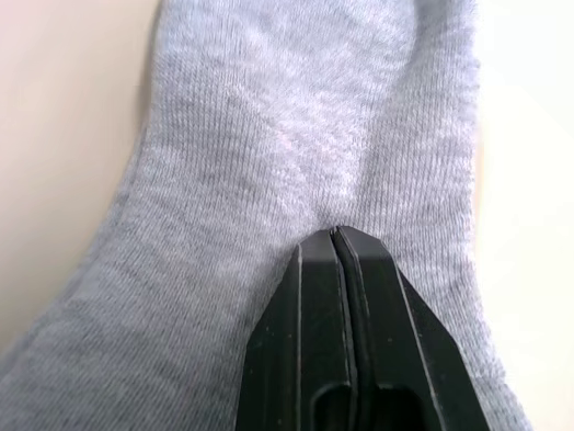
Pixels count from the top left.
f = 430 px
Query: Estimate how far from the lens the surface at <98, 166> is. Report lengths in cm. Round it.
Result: 10
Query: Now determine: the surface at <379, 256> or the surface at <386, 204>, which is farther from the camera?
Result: surface at <386, 204>
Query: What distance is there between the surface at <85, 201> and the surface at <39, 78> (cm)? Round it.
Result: 4
